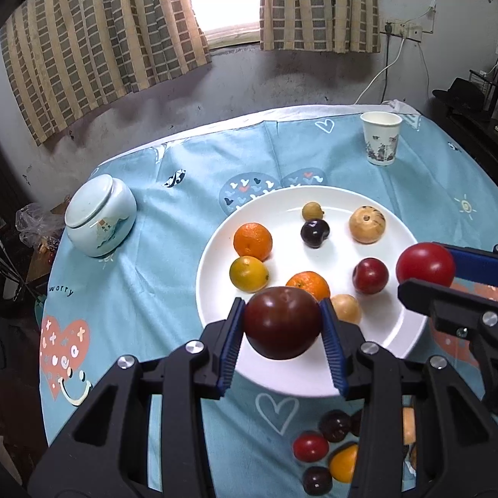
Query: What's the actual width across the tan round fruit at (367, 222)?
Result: 4.5 cm
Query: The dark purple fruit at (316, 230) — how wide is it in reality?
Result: 3.0 cm
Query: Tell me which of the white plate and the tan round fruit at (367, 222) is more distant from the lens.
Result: The tan round fruit
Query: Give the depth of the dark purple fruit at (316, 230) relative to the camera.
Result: 27.1 cm
